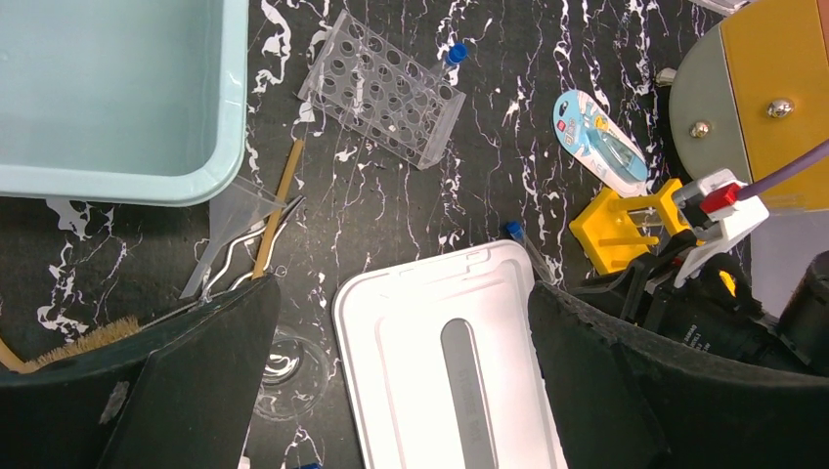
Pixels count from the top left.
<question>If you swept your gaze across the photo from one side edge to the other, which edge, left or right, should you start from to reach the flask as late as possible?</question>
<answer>right</answer>
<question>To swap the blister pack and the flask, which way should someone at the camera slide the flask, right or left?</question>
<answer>right</answer>
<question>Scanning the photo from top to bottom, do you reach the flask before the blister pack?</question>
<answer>no</answer>
